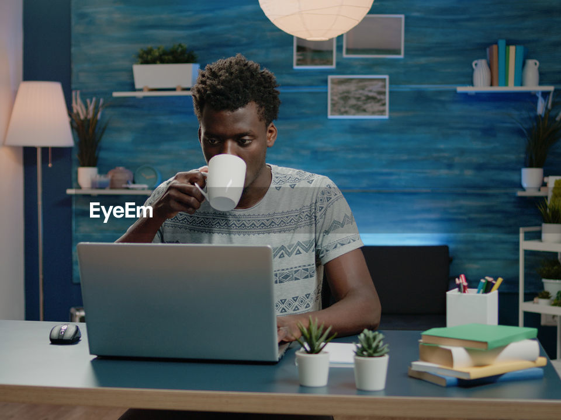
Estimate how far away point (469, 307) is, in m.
1.30
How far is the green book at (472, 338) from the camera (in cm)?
109.2
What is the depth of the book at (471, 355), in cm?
107.0
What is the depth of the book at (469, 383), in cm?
106.2
